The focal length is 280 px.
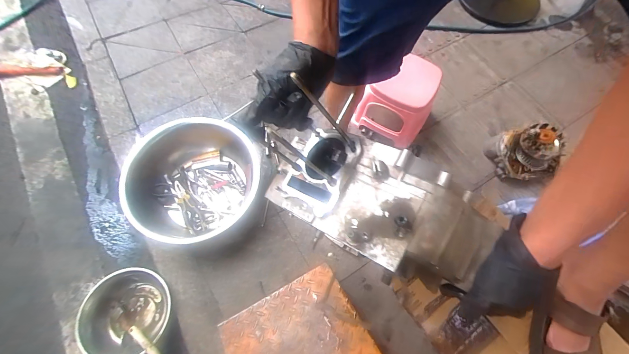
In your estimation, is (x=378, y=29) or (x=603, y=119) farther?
(x=378, y=29)

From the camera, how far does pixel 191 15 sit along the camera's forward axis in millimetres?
1383

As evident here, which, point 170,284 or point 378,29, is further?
point 170,284

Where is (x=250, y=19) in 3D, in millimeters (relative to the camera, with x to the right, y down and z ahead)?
(-315, -770, 1359)

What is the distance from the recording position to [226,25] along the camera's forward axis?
1.34 metres

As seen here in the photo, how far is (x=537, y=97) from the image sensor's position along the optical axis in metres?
1.19

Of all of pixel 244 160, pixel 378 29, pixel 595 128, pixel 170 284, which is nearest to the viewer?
pixel 595 128

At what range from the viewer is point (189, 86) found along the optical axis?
3.776 ft

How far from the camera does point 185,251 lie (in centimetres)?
93.4

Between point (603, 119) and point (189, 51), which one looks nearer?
point (603, 119)

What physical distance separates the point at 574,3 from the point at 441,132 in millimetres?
988

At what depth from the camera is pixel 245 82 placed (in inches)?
45.60

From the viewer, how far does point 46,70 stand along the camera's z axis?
118.1 cm

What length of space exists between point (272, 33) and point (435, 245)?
1245 mm

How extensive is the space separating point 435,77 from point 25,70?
5.307ft

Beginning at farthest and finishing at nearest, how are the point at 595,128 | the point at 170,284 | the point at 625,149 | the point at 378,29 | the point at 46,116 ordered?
the point at 46,116 > the point at 170,284 > the point at 378,29 > the point at 595,128 > the point at 625,149

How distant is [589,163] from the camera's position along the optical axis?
0.26 meters

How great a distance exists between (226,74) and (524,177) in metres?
1.22

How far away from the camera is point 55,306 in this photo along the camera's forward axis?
0.83 m

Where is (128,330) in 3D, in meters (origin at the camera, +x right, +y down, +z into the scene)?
(-0.530, 0.439, 0.792)

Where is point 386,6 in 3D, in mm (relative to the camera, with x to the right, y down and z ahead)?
(126, -296, 482)

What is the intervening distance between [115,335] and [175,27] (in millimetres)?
1289

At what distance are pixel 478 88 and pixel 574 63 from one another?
1.581ft
